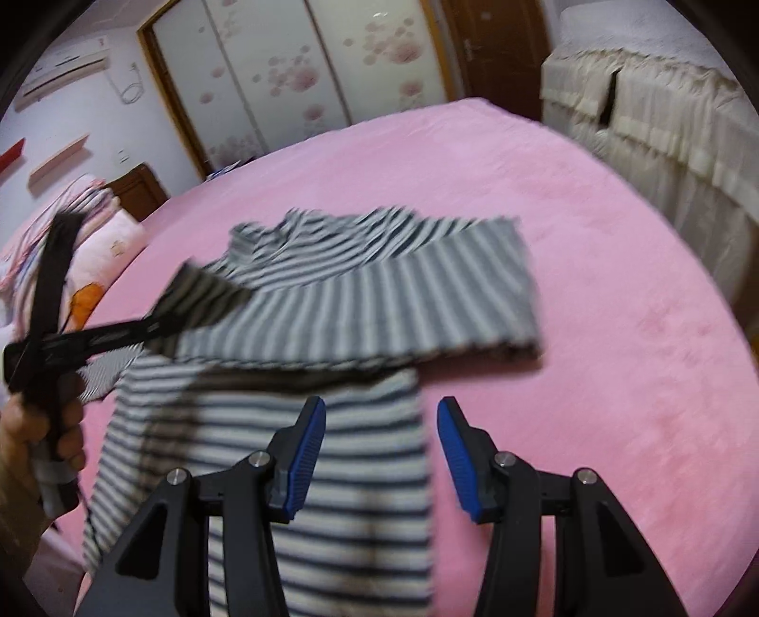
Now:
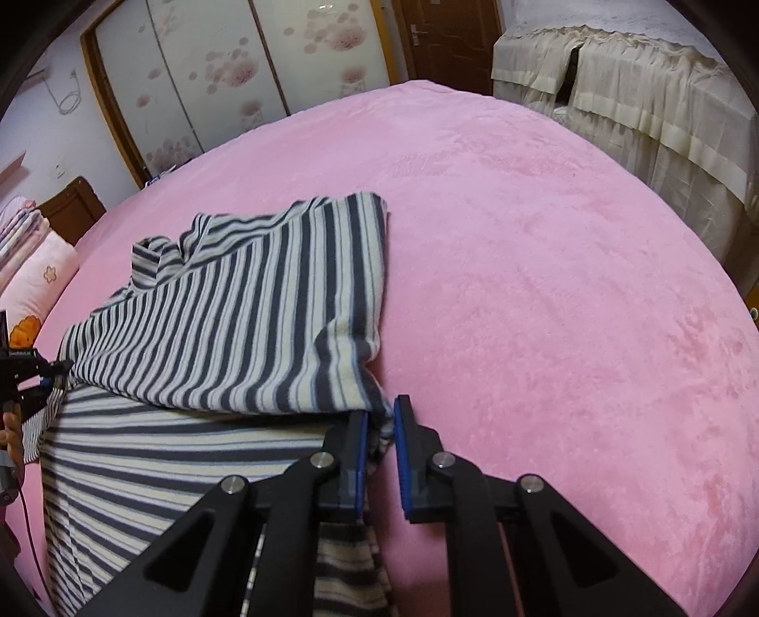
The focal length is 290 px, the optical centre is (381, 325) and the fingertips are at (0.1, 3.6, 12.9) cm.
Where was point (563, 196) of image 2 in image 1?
[573, 216]
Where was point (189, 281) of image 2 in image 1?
[291, 258]
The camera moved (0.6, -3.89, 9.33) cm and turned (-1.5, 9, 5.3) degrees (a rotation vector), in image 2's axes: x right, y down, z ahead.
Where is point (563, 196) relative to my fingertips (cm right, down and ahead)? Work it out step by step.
In image 1: (573, 216)
Lens distortion: too large to triangulate
Estimated depth ≈ 19.8 cm
Right of the camera ≈ 15.9 cm
Down from the camera ≈ -11.3 cm
From the fingertips = (right, down, depth) - fingertips = (15.9, -11.3, 19.8) - (0.1, 3.6, 12.9) = (15.8, -14.9, 6.9) cm
If I closed now, would that point be between the fingertips? no
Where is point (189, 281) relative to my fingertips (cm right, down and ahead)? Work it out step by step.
In image 1: (291, 258)
Lens distortion: too large to triangulate
Estimated depth ≈ 22.4 cm
Right of the camera ≈ -17.8 cm
Down from the camera ≈ -4.2 cm
From the fingertips = (right, down, depth) - fingertips = (-17.8, -4.2, 22.4) - (0.1, 3.6, 12.9) = (-17.9, -7.8, 9.5) cm
If I closed now, would that point be between the fingertips? no
